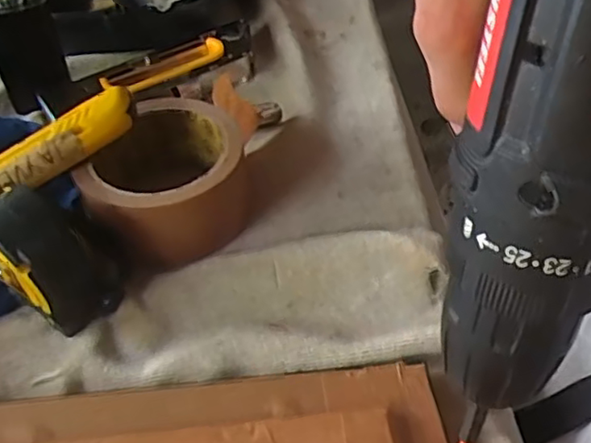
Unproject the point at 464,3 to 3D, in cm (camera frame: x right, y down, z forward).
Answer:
(4.1, -5.4, 15.4)

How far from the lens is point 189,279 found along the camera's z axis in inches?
13.49

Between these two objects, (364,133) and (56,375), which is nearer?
(56,375)

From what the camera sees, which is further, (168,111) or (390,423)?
(168,111)

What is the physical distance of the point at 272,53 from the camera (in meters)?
0.505

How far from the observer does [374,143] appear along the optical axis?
17.14 inches

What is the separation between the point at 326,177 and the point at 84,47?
0.250 m

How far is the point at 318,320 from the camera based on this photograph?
1.094ft

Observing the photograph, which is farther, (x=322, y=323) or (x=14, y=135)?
(x=14, y=135)

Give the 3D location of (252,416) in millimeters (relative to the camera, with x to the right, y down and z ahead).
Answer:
(-19, 86, 278)

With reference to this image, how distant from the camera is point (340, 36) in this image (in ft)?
1.747

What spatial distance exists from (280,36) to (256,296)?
0.260 meters

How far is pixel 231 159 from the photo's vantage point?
1.161 ft

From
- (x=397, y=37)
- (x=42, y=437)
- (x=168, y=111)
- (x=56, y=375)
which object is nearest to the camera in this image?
(x=42, y=437)

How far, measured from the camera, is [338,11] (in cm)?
56.2

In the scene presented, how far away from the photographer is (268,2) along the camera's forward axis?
54.3 centimetres

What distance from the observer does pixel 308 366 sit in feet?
0.992

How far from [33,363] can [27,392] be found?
1.7 centimetres

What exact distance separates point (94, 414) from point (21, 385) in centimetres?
5.6

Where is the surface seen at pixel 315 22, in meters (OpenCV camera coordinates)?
(0.018, -0.175, 0.549)

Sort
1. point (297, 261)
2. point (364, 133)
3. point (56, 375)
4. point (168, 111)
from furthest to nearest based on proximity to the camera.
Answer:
point (364, 133) → point (168, 111) → point (297, 261) → point (56, 375)

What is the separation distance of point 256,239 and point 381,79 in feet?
0.613

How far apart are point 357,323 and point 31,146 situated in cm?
20.4
